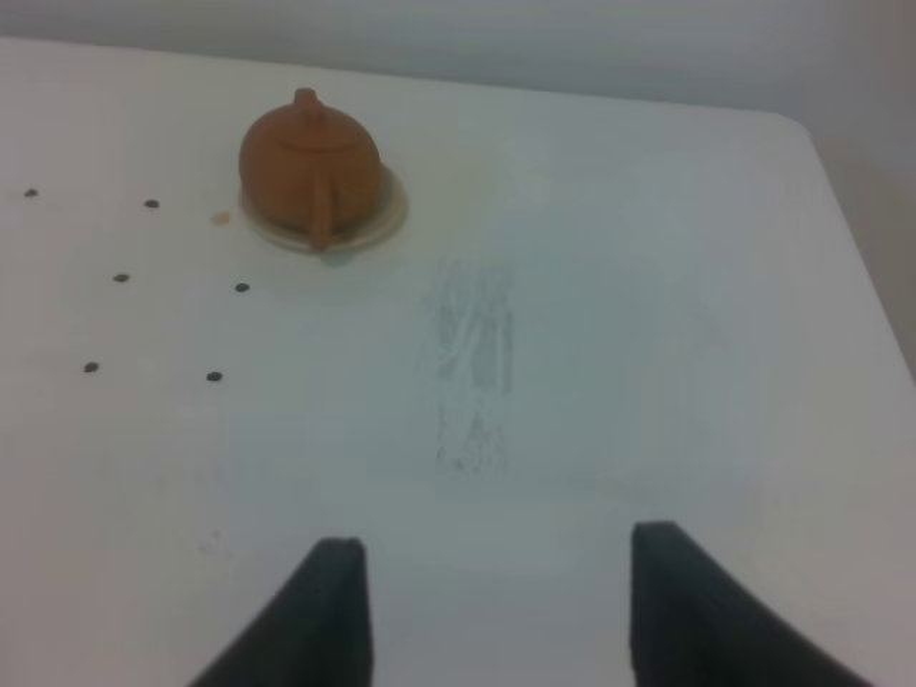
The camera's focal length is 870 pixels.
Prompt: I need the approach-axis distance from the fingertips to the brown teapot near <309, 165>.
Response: 17.0 in

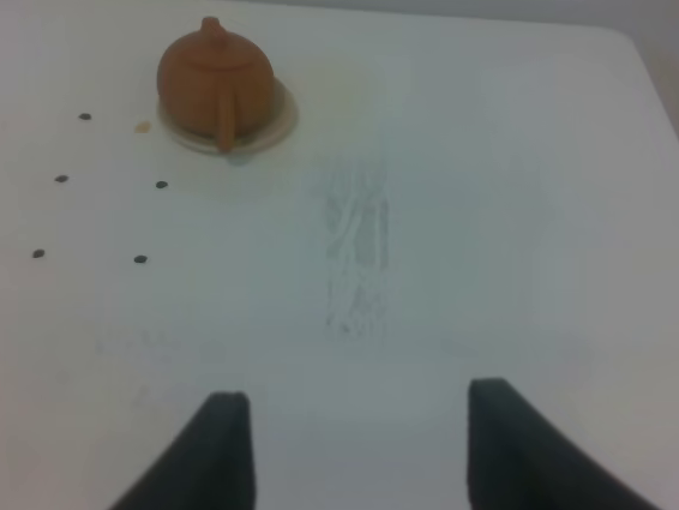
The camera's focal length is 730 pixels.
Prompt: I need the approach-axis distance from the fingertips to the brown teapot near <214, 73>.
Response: 17.1 in

